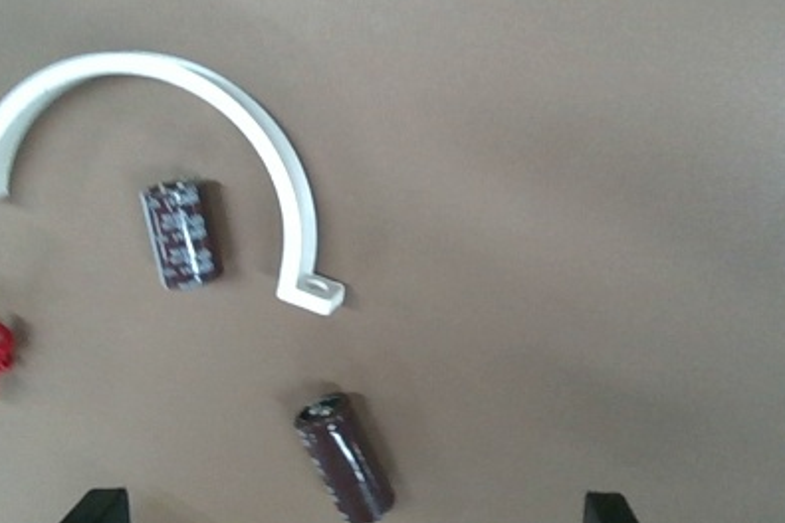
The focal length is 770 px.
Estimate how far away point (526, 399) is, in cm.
38.4
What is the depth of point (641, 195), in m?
0.349
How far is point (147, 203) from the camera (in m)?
0.348
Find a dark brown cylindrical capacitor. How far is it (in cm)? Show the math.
Position in the image: (330, 428)
Opposite edges: (317, 401), (374, 521)
Apparent size = √((374 − 317)² + (521 − 401)²) = 133 px
Physical size ≈ 6.6 cm
Depth = focal length × physical size ÷ apparent size = 770 × 6.6 ÷ 133 = 38.2 cm
